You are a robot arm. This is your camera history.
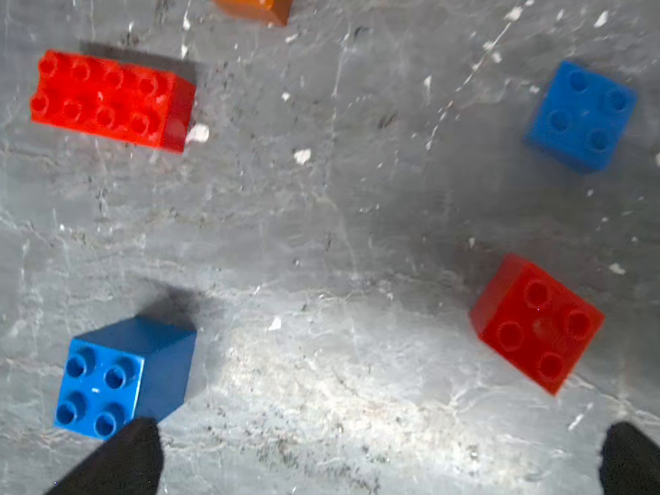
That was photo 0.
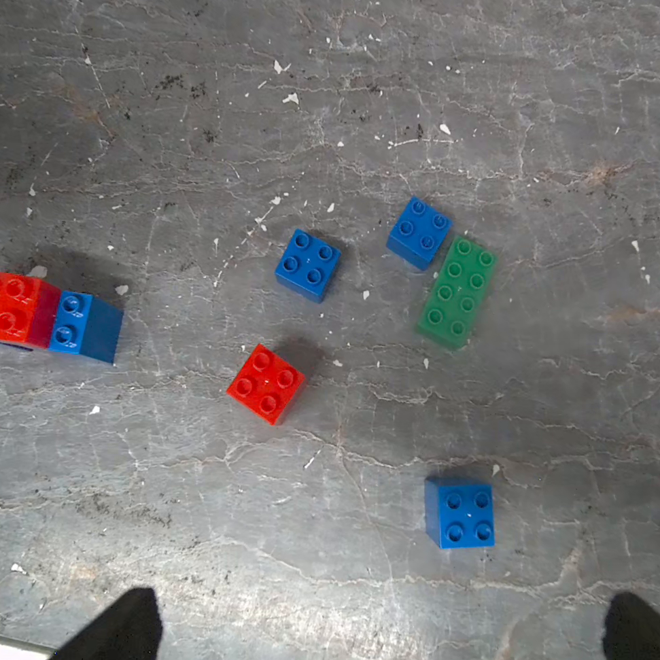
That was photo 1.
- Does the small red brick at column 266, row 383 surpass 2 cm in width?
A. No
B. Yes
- B
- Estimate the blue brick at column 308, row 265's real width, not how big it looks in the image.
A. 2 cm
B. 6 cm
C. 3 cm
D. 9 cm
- C
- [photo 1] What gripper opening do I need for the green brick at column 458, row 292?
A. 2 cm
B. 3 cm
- B
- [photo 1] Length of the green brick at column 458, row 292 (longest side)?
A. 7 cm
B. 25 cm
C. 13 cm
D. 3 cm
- A
